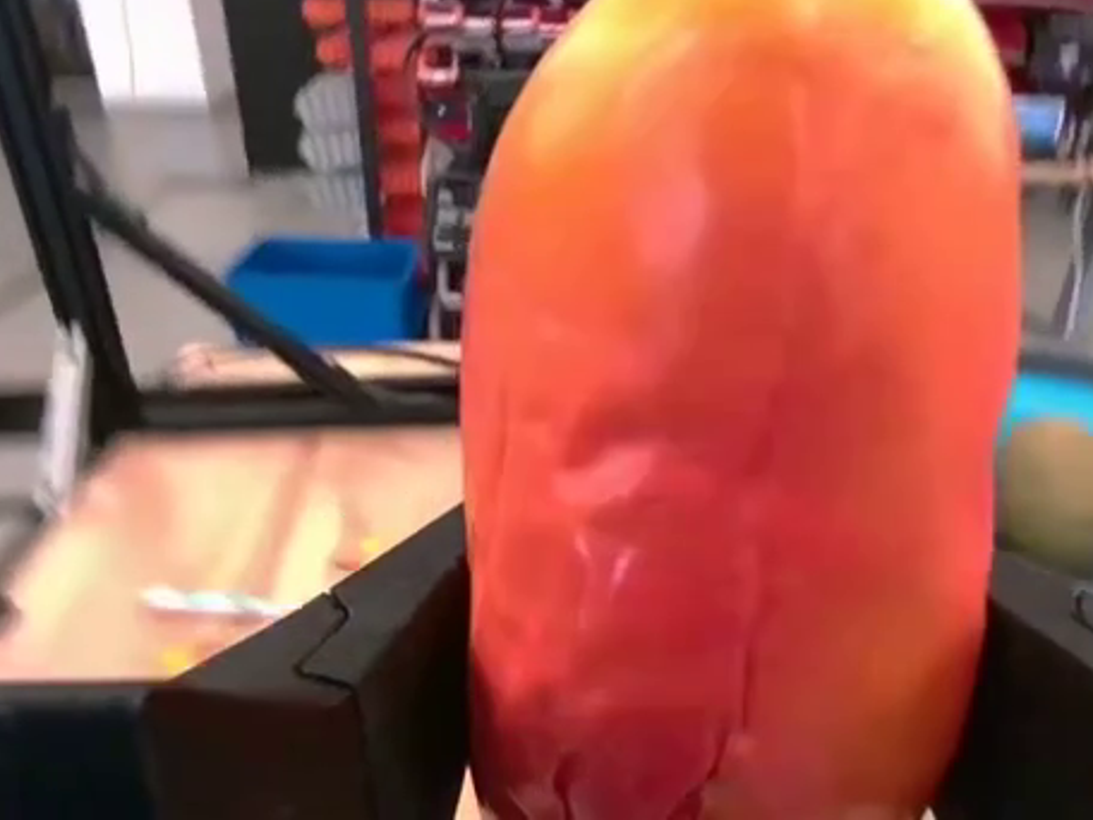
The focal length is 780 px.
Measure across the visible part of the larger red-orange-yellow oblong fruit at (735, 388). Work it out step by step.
Actual size ≈ 4.9 cm
Edges: (463, 388), (1005, 388)
Apparent size = 1005 - 463 = 542 px
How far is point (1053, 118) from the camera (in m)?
2.620
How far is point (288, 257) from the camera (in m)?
2.518
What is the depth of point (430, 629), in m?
0.073
